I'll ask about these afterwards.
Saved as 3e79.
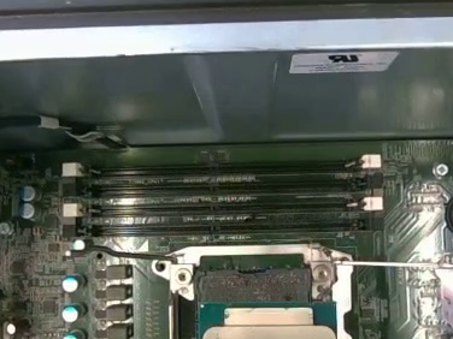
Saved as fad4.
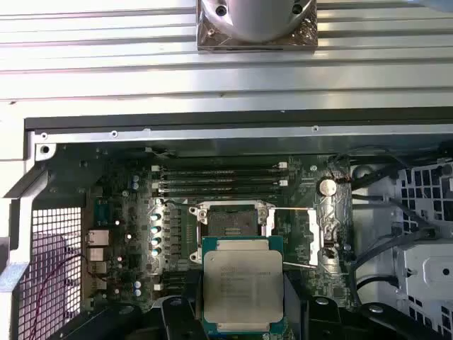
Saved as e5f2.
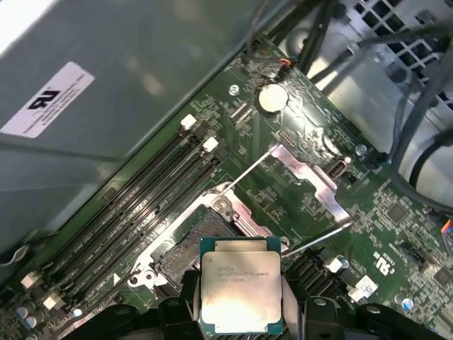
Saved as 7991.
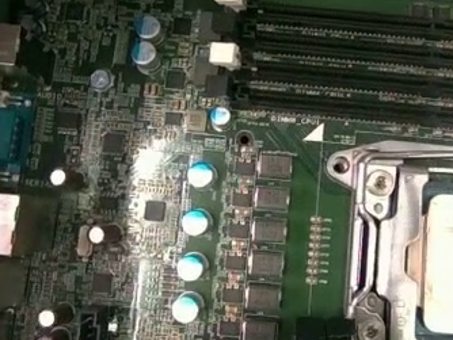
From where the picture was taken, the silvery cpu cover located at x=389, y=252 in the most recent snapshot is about 17 cm away.
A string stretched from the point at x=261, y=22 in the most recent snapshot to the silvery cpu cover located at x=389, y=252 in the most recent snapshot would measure 9 cm.
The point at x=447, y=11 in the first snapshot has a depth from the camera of 10 cm.
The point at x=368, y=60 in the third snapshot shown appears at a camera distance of 22 cm.
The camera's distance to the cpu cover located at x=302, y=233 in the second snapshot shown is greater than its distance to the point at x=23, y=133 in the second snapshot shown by 14 cm.
